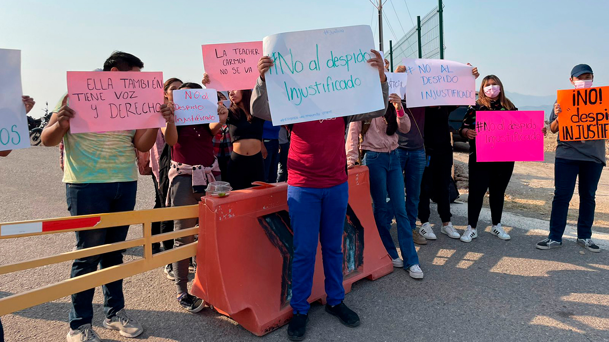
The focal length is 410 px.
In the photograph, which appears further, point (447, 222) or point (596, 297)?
point (447, 222)

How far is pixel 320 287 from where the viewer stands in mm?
3682

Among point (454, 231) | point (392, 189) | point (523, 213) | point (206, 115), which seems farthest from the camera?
point (523, 213)

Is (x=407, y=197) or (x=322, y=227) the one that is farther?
(x=407, y=197)

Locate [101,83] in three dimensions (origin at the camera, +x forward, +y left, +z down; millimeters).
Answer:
(2908, 1446, -622)

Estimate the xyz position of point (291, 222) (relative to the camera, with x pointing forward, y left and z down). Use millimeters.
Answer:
(3291, 102, 416)

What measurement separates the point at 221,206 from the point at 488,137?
368 cm

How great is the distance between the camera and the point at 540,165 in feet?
41.5

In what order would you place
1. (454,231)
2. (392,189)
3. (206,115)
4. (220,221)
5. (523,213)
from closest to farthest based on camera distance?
(220,221) < (206,115) < (392,189) < (454,231) < (523,213)

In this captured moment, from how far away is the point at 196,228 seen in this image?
10.7ft

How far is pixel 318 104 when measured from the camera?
10.1ft

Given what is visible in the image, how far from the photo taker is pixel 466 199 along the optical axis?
7523mm

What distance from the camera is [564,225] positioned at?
16.4 ft

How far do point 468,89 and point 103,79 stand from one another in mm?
4251

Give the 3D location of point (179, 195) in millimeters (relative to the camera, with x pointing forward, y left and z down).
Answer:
(3689, 1133, 221)

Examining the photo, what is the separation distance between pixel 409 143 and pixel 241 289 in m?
2.64

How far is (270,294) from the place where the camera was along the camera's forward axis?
10.9 ft

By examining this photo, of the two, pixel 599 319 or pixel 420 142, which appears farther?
pixel 420 142

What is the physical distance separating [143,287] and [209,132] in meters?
1.70

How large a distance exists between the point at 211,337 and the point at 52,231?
1394 millimetres

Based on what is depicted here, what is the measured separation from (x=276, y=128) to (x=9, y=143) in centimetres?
377

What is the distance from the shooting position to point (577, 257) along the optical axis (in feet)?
15.5

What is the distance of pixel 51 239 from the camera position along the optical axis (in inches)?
221
